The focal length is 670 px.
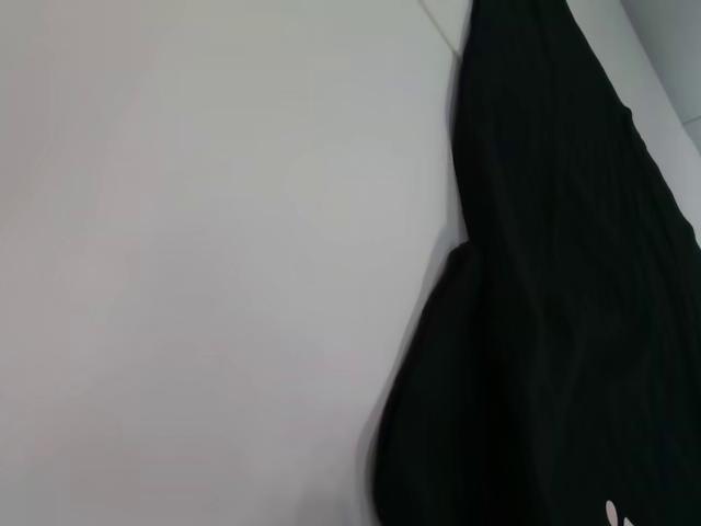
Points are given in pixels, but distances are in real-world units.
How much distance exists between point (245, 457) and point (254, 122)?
0.105 meters

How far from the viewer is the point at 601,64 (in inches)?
25.44

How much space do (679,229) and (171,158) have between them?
24.62 inches

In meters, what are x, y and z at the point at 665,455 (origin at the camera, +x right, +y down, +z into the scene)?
(0.207, 0.121, 0.432)

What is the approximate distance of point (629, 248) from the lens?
512 mm

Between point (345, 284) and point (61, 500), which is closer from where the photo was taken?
point (61, 500)

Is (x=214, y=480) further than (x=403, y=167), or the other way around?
(x=403, y=167)

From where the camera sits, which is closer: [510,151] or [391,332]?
[391,332]

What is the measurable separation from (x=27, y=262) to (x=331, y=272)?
10.2cm

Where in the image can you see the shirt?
(549, 329)

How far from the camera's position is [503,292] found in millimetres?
285

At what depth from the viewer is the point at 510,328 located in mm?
278

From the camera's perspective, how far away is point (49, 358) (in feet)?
0.452

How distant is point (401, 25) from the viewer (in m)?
0.329

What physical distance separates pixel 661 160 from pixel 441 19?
1.524 feet

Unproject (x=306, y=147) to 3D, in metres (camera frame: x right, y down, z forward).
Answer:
(-0.013, -0.042, 0.234)

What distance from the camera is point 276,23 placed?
242 mm

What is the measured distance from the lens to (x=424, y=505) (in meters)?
0.218
